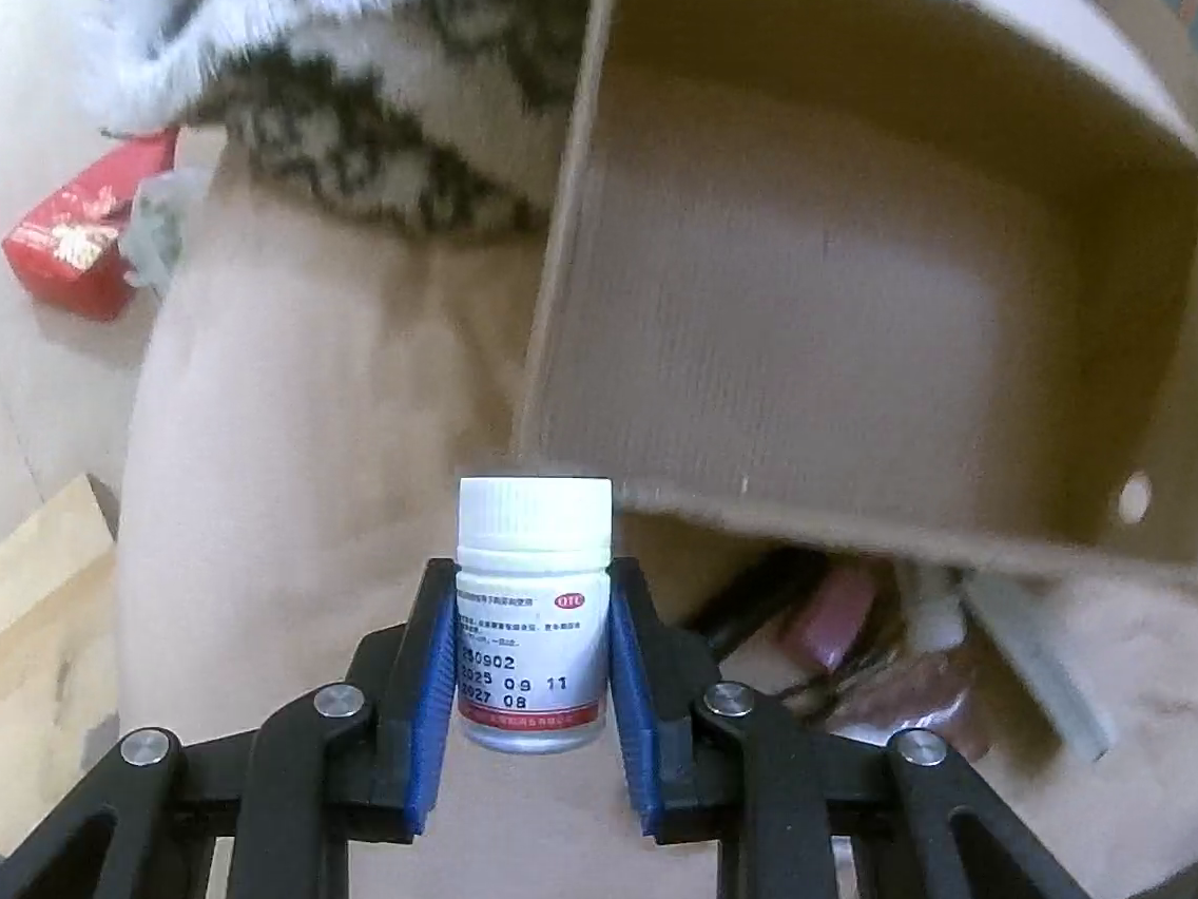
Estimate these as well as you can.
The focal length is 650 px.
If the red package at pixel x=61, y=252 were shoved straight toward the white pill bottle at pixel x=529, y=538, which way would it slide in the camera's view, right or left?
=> Right.
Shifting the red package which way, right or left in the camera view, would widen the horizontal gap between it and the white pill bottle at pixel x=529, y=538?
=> Left.
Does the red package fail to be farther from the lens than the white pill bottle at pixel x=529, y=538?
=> No.
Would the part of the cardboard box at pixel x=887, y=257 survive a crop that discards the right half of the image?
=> No.
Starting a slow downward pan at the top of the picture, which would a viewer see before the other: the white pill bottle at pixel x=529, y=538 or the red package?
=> The red package.
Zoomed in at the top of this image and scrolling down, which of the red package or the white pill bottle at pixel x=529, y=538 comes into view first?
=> The red package.
